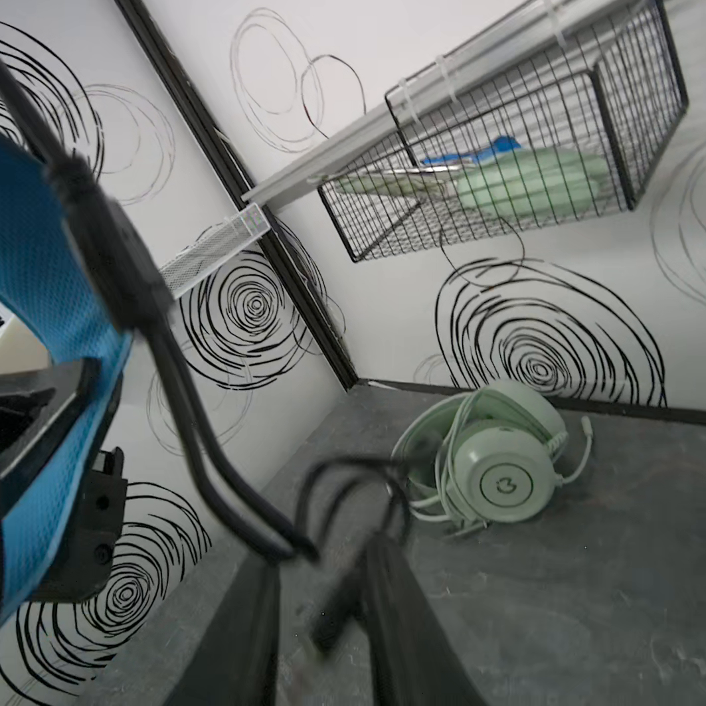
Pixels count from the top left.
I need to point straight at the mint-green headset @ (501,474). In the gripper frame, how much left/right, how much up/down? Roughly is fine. Right by 19 cm, down by 26 cm
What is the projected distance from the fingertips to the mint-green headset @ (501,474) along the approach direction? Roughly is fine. 27 cm
